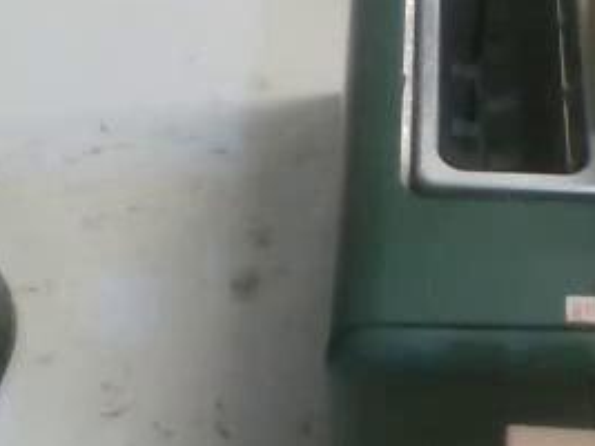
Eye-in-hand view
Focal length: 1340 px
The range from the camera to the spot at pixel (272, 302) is 0.470 m.
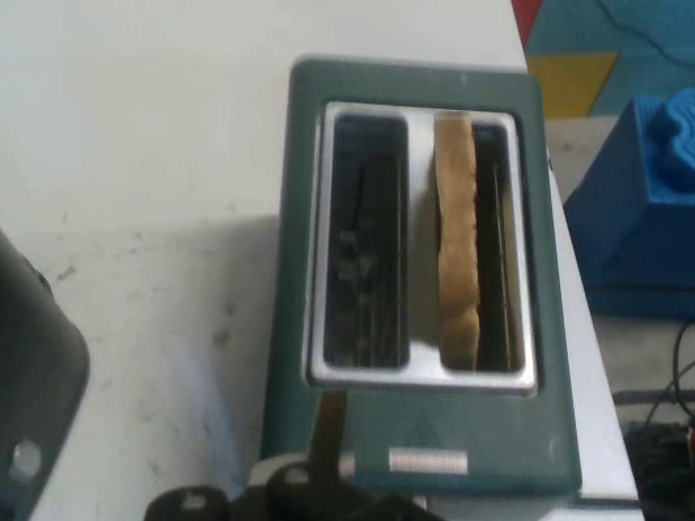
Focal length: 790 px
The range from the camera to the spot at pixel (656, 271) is 1.008 m.
